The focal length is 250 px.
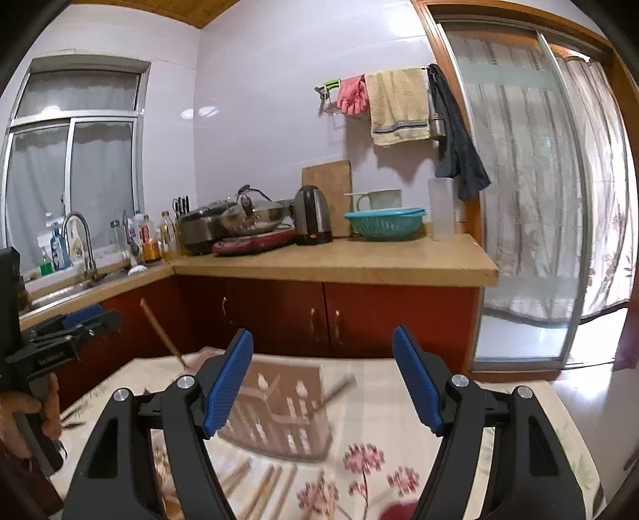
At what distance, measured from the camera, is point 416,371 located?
0.294 ft

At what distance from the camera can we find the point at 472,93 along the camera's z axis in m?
0.842

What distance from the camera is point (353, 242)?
898 mm

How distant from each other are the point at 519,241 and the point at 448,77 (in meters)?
0.844

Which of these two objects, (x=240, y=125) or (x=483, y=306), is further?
(x=240, y=125)

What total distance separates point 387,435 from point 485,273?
0.349m

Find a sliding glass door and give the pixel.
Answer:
(519, 192)

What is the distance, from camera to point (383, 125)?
876 mm

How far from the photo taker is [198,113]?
142.7 centimetres

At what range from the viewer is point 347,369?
49.4 cm

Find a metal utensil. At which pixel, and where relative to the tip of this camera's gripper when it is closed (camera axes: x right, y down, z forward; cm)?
(338, 390), offset (3.0, 19.1, 29.4)

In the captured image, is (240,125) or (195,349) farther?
(240,125)

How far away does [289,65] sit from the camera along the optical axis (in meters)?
1.030

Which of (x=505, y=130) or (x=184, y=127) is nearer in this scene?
(x=505, y=130)

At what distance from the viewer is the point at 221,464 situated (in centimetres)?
25.3

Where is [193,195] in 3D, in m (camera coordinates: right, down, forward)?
(-0.954, -0.554, 1.581)

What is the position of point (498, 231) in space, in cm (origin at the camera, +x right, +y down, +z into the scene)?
(88.2, -19.1, 97.9)

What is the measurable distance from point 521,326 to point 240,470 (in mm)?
1424

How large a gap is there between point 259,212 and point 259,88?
92.3 centimetres
